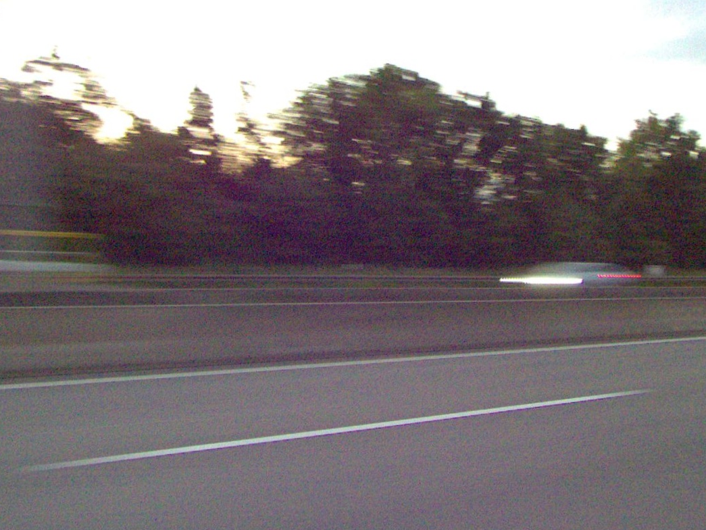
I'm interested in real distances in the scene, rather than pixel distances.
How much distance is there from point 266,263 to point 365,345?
28690 millimetres

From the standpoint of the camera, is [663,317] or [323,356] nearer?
[323,356]

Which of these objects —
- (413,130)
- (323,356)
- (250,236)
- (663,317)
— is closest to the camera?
(323,356)

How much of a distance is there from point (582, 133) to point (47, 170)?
42923 mm

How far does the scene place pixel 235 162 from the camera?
4628 cm

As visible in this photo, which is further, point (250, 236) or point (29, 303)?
point (250, 236)

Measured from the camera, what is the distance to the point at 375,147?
49713 mm

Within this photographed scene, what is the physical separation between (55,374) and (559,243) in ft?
156

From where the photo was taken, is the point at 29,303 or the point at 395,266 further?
the point at 395,266

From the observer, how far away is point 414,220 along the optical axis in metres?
44.0

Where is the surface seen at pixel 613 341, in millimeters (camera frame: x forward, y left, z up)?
(14175, -5478, -1536)

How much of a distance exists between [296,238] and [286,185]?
314cm

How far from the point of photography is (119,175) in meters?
32.6

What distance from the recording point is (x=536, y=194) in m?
50.9

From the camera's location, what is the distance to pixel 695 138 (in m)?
63.8

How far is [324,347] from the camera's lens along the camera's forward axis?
35.1 feet

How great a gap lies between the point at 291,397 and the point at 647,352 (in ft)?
25.1

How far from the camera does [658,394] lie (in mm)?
8207

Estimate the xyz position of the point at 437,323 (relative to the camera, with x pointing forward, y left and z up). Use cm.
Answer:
(1214, -152, -102)

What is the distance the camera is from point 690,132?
212 ft

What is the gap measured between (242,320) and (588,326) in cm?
791

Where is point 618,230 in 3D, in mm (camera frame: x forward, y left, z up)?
(60114, -23599, 2954)

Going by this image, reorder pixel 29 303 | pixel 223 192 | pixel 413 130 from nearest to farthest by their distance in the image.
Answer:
pixel 29 303, pixel 223 192, pixel 413 130
